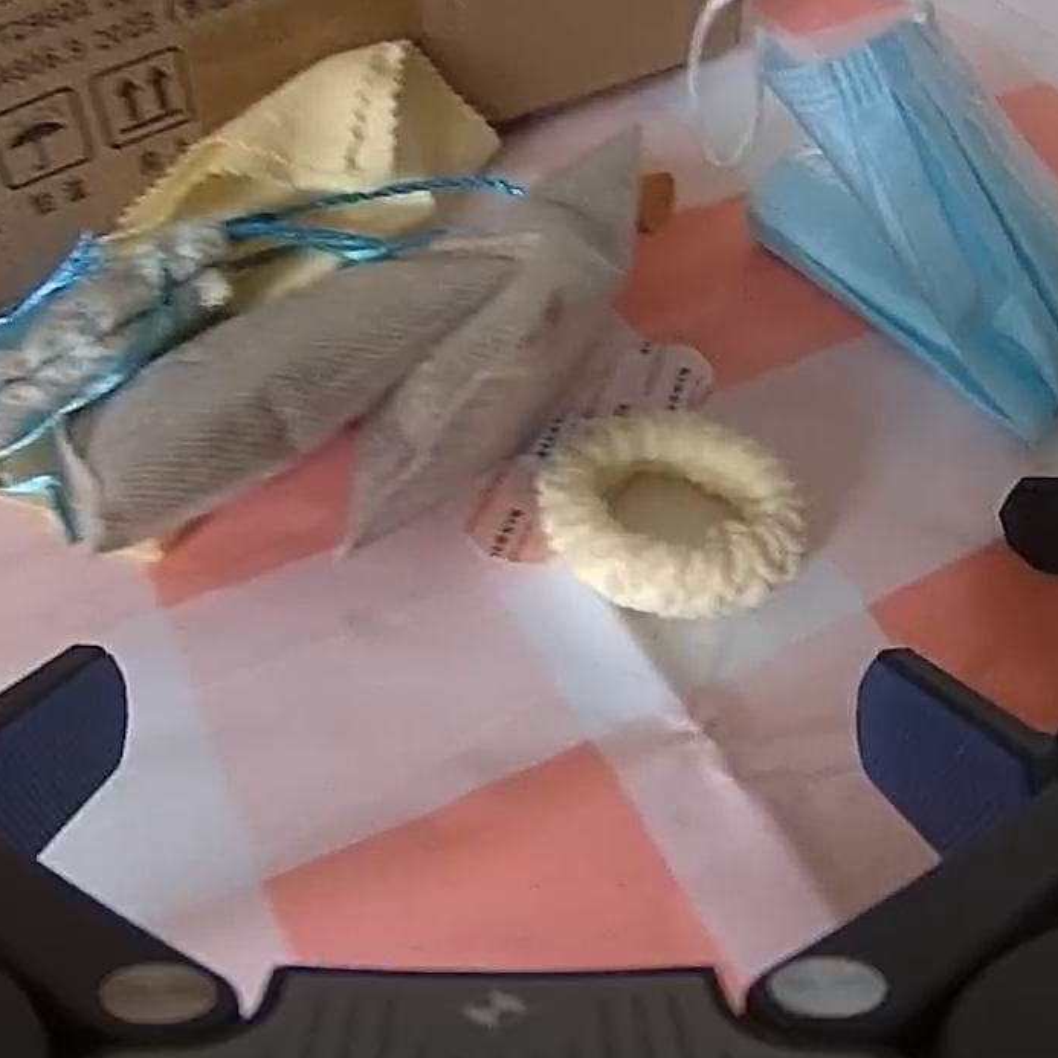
### Looking at this photo's reflection in a mirror, which side of the picture is the cream scrunchie on, left or right?
left

### If the cream scrunchie were nudged toward the picture's centre line, which way would it travel, right or left?
left

### If y counts upward from the bottom of the image, does min(y of the cream scrunchie, y of the blue face mask) equal the y of the cream scrunchie?
yes

